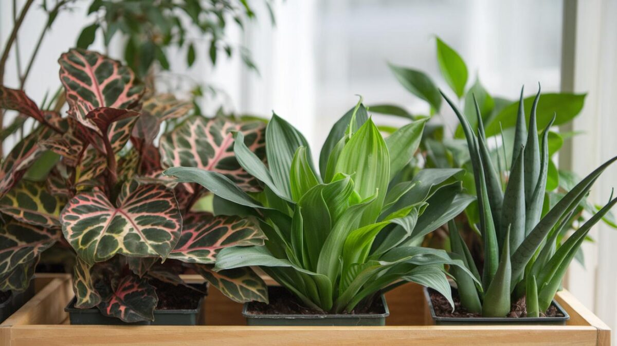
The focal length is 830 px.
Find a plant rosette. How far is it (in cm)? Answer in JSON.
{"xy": [337, 213], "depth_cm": 62.3}
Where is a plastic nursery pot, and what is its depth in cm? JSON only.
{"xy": [313, 318], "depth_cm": 61.8}
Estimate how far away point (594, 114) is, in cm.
87.2
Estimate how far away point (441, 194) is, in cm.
65.5
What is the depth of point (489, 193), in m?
0.641
